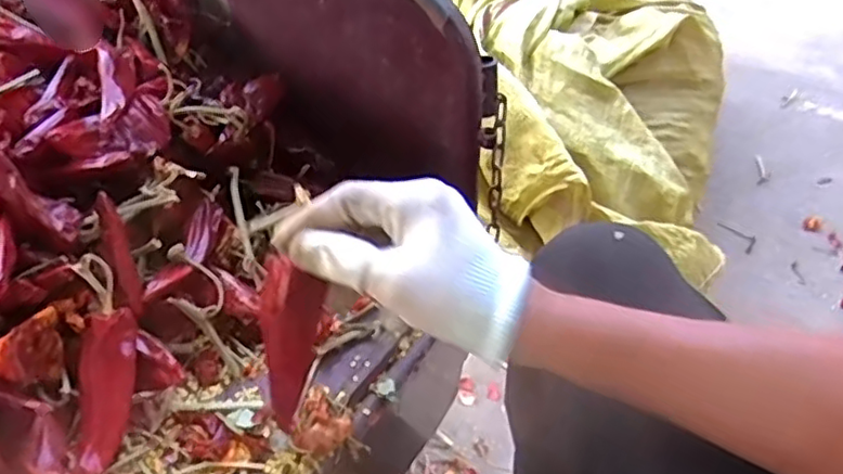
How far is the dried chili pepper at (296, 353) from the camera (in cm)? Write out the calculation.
Edge pixels: (304, 271), (278, 425)
True size ≈ 8.4 cm
Size in pixels = √((304 - 278)² + (425 - 271)²) = 156 px
Focal length ≈ 670 px
Distance from the camera = focal length · true size / size in pixels = 670 · 8.4 / 156 = 36.1 cm
